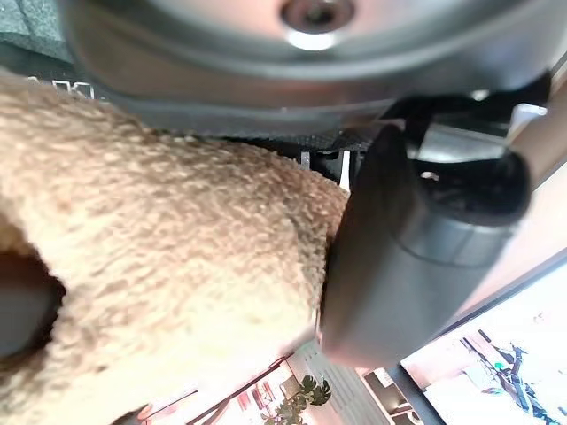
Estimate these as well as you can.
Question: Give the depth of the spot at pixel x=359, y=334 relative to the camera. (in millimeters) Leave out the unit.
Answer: 80

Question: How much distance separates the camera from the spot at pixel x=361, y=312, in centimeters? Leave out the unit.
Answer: 7.3

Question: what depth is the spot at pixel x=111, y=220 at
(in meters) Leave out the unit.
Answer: 0.062

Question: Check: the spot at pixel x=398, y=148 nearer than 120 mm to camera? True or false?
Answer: True.

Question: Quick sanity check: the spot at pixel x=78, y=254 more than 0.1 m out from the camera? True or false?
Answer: False.

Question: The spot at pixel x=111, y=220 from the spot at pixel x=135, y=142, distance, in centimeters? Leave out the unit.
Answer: 2.1

